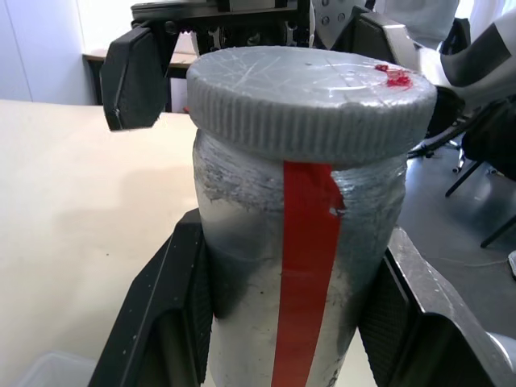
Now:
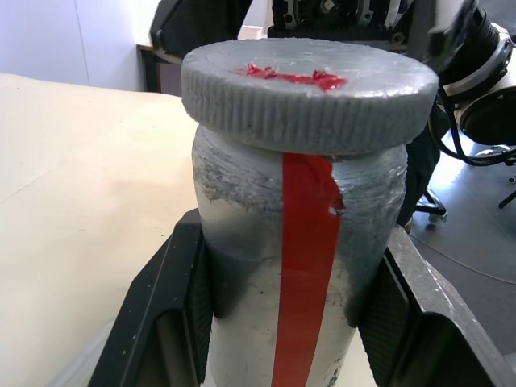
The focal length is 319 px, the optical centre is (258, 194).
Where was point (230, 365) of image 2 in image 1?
on the gripper
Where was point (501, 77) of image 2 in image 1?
hidden
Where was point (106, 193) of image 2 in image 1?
[48, 217]
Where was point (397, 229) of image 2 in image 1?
on the gripper
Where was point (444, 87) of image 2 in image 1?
hidden
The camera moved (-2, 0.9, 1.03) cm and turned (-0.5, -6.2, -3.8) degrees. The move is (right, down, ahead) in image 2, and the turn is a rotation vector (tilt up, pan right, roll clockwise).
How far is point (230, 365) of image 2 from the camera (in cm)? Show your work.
In image 1: it moves with the camera, so can't triangulate
Depth ≈ 8.5 cm
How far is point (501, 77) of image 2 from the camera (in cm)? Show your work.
In image 1: hidden, so can't triangulate
Depth ≈ 26.0 cm
